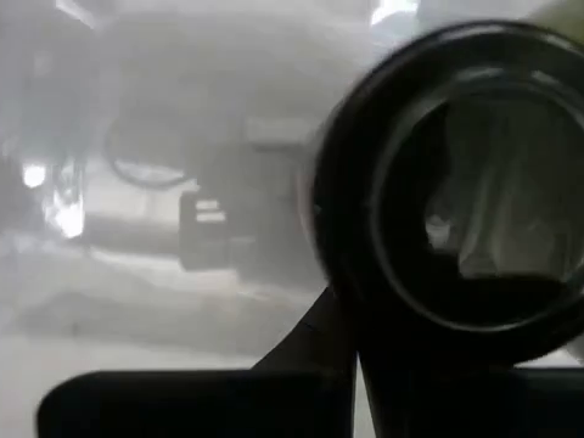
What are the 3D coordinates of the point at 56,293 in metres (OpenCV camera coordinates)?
(-0.094, 0.030, 0.164)

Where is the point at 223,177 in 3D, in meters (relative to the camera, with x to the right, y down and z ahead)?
(-0.026, -0.016, 0.157)

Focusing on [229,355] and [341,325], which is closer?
[341,325]

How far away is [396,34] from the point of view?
14.7 centimetres

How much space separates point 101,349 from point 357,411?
11.1cm

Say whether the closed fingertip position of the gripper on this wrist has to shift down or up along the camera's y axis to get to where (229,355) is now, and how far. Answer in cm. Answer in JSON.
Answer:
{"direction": "down", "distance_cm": 3.8}

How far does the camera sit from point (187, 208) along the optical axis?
0.159 m

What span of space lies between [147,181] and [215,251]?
37mm

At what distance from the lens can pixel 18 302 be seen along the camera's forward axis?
165 millimetres

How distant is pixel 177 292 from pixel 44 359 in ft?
0.202

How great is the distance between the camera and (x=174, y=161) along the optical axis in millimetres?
156

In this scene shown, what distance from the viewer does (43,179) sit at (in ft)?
0.517

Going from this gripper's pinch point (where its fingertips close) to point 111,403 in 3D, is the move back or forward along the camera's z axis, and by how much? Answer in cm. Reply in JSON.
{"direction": "back", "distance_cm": 7.1}

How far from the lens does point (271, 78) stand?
0.151m

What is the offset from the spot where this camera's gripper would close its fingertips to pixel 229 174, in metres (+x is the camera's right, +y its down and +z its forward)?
(-0.043, -0.037, 0.049)

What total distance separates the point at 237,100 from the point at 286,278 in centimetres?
7.2

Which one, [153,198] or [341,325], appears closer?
[341,325]

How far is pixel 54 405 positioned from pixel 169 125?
5.12 inches

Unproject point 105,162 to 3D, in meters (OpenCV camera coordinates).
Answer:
(-0.071, -0.022, 0.156)

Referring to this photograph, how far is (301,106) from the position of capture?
0.499ft

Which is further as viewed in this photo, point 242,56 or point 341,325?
point 242,56

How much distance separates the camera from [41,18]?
149mm

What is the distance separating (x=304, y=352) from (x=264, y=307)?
0.103 metres

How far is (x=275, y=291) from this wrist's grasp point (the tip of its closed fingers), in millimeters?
61

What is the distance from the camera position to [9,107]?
154 mm
